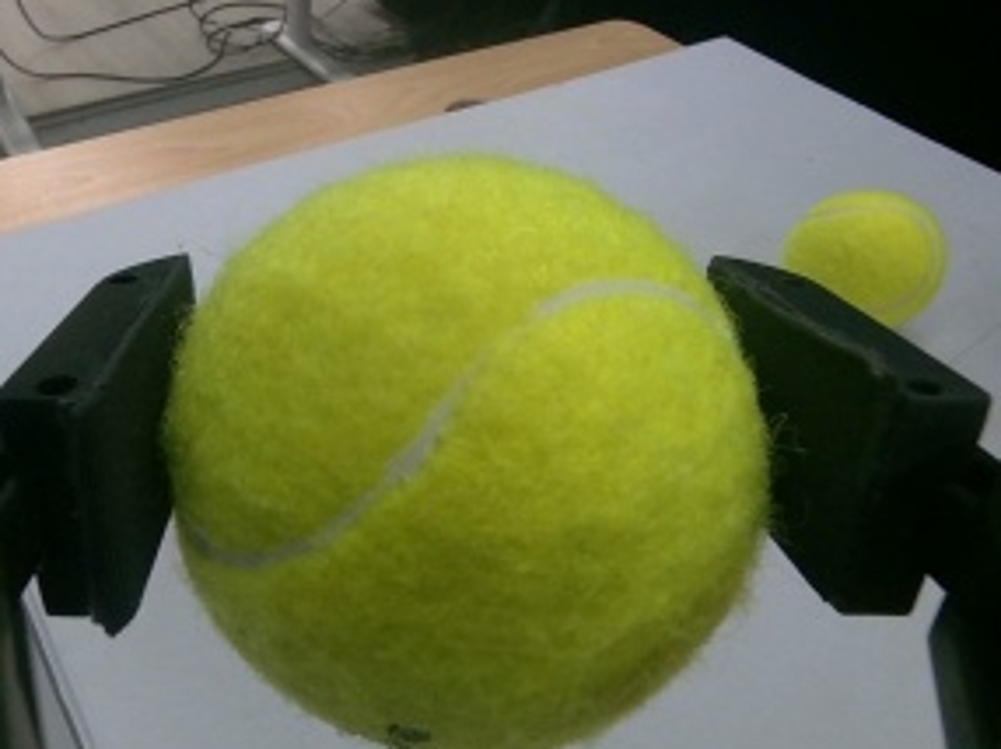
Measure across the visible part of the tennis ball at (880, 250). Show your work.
Actual size ≈ 6.3 cm
Edge pixels: (809, 211), (940, 284)
Size in pixels = √((940 − 809)² + (284 − 211)²) = 150 px
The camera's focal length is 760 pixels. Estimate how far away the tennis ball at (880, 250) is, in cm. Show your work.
Distance from the camera = focal length × actual size ÷ size in pixels = 760 × 6.3 ÷ 150 = 31.9 cm
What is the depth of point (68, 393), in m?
0.074
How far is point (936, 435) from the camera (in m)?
0.076
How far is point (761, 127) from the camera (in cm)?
52.1
